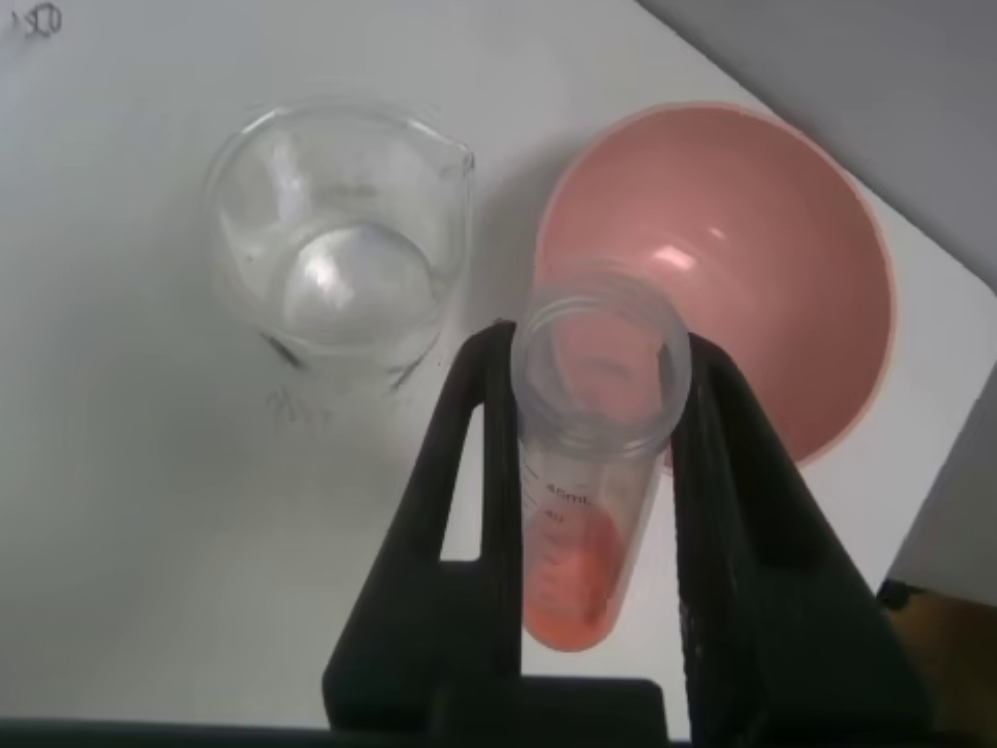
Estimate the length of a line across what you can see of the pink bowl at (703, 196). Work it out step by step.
Real size ~ 14.5 cm
Edge pixels: (589, 150), (886, 358)
Size in pixels = sqrt((886 - 589)**2 + (358 - 150)**2) = 363 px
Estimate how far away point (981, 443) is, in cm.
49.2
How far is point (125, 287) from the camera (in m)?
0.280
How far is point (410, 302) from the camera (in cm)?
30.3
